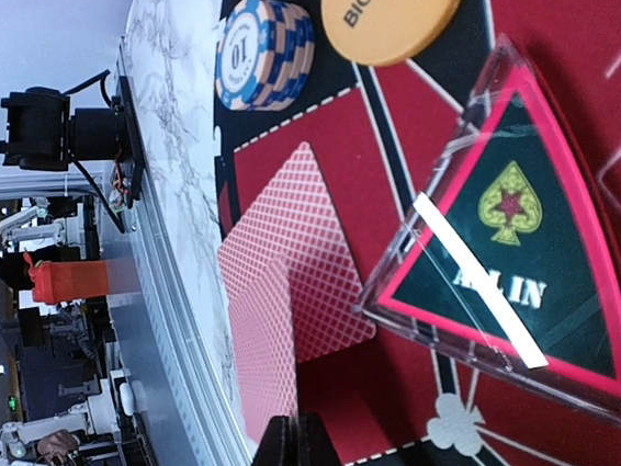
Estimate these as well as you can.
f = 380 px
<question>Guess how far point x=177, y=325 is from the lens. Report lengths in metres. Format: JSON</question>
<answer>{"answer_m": 0.260}</answer>
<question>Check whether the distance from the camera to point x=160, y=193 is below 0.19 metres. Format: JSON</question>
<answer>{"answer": false}</answer>
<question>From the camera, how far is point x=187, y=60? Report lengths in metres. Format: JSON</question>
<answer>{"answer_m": 0.218}</answer>
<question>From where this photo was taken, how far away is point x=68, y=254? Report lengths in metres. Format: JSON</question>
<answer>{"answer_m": 1.199}</answer>
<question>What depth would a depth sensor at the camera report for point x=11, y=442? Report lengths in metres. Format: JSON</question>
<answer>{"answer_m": 0.599}</answer>
